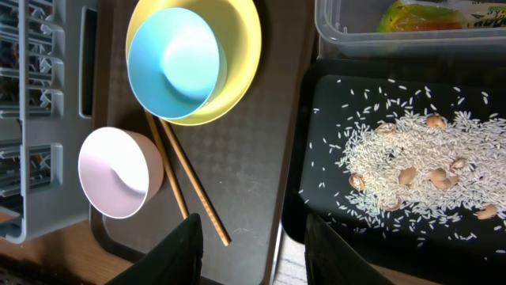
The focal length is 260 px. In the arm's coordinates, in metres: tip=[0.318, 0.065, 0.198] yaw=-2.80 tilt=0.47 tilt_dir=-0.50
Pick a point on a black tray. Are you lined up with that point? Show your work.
Black tray: pixel (447, 261)
Where the gripper would land: (310, 157)
Offset right in the image ≈ 0.138 m
Offset up in the image ≈ -0.099 m
Image right, in the arm's axes = (cos(yaw), sin(yaw)) = (cos(-2.80), sin(-2.80)) = (-0.942, -0.335)
Image up, in the arm's axes = (-sin(yaw), cos(yaw)) = (0.335, -0.942)
Move = offset right × image right + offset up × image up = 0.138 × (-0.942, -0.335) + (-0.099) × (0.335, -0.942) = (-0.163, 0.047) m
New position = tip + move = (0.318, 0.065) + (-0.163, 0.047) = (0.155, 0.112) m
Length of the move = √((-0.163)² + 0.047²) = 0.170 m
Lined up (within 0.02 m)? 0.170 ≥ 0.02, so no
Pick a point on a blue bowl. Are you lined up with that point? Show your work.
Blue bowl: pixel (176, 58)
Where the gripper would land: (310, 157)
Offset right in the image ≈ -0.170 m
Offset up in the image ≈ 0.119 m
Image right, in the arm's axes = (cos(yaw), sin(yaw)) = (cos(-2.80), sin(-2.80)) = (-0.942, -0.335)
Image up, in the arm's axes = (-sin(yaw), cos(yaw)) = (0.335, -0.942)
Move = offset right × image right + offset up × image up = -0.170 × (-0.942, -0.335) + 0.119 × (0.335, -0.942) = (0.200, -0.055) m
New position = tip + move = (0.318, 0.065) + (0.200, -0.055) = (0.518, 0.010) m
Length of the move = √(0.200² + (-0.055)²) = 0.207 m
Lined up (within 0.02 m)? 0.207 ≥ 0.02, so no
